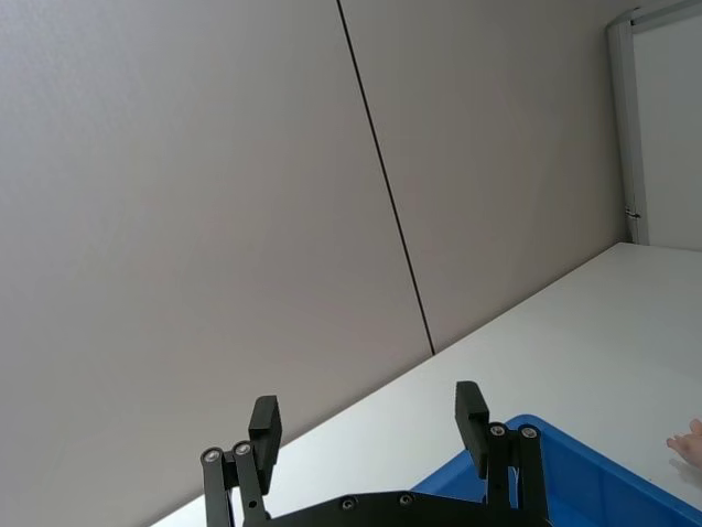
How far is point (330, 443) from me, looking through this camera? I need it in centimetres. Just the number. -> 48.8
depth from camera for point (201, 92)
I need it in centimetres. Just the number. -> 42.6
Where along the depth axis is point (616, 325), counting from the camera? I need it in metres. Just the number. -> 0.546
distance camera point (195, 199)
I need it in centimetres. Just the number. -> 43.8
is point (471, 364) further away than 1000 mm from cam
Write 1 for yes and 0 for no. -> 0
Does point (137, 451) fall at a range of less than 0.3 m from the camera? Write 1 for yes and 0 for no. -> 0
